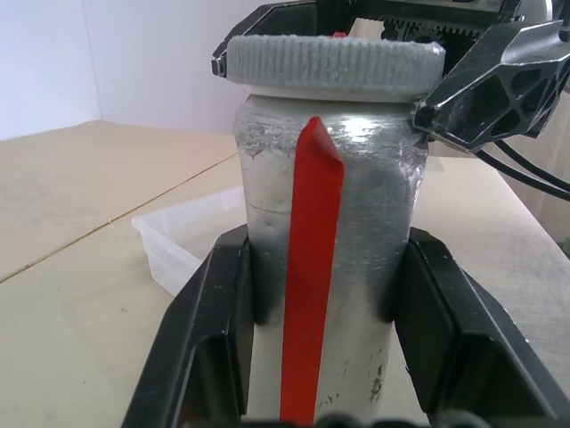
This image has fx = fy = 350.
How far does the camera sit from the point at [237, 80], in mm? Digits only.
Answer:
71
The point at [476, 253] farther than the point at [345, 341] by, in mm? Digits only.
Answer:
214
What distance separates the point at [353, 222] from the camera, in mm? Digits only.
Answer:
69
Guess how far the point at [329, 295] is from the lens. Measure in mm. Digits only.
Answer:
75
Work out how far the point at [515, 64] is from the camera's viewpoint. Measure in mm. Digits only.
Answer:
70
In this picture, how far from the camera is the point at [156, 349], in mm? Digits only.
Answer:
60
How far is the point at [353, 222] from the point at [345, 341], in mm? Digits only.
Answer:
30
